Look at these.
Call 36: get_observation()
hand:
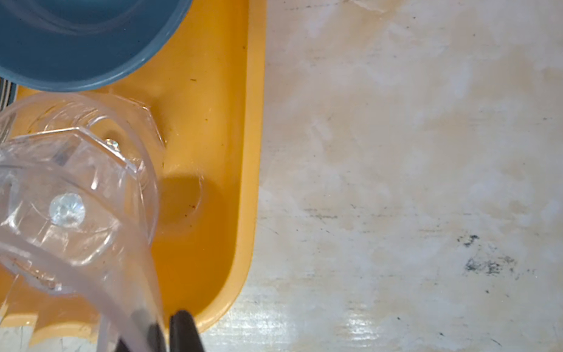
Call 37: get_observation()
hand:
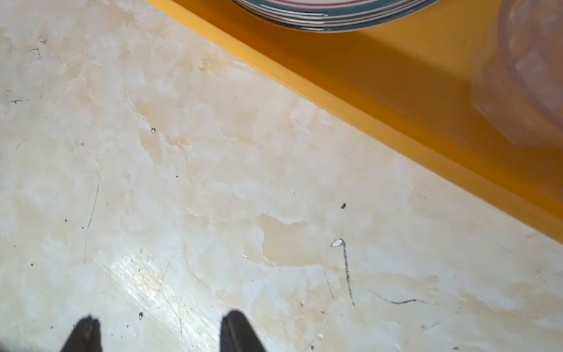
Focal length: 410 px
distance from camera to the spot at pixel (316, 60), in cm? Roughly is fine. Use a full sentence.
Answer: The range from the camera to the spot at pixel (316, 60) is 28 centimetres.
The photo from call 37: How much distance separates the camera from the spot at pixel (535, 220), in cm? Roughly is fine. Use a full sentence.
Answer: The camera depth at the spot at pixel (535, 220) is 20 centimetres.
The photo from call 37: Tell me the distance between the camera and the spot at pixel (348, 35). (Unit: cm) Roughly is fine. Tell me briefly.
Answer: The depth of the spot at pixel (348, 35) is 27 centimetres.
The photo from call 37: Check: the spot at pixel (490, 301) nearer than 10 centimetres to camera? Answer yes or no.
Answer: No.
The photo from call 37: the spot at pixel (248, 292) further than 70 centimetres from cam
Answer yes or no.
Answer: No.
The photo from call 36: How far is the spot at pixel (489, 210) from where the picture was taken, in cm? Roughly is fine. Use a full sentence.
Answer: The camera sees the spot at pixel (489, 210) at a depth of 28 centimetres.
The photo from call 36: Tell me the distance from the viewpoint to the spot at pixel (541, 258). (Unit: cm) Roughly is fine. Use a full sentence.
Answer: Along the camera's viewing axis, the spot at pixel (541, 258) is 29 centimetres out.
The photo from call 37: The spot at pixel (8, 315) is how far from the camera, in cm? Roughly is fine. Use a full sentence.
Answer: The camera is separated from the spot at pixel (8, 315) by 32 centimetres.
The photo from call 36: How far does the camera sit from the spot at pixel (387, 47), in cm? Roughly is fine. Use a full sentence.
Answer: The camera is separated from the spot at pixel (387, 47) by 25 centimetres.
